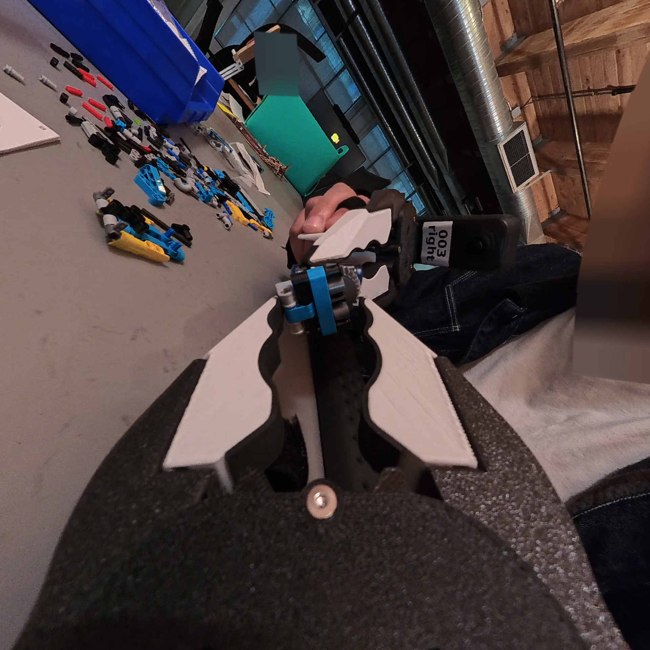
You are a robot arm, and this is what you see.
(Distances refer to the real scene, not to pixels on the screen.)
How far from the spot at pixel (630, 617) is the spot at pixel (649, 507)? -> Around 8.2 centimeters
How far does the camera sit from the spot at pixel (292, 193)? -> Around 118.1 centimeters
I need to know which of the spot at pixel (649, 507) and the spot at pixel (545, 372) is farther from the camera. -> The spot at pixel (545, 372)
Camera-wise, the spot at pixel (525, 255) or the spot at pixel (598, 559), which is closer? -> The spot at pixel (598, 559)
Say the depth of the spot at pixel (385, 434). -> Around 6.8 centimeters
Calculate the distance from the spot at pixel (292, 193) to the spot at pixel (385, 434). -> Around 127.1 centimeters
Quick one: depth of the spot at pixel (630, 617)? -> Around 20.4 centimeters
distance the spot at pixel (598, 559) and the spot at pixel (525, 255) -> Around 35.5 centimeters
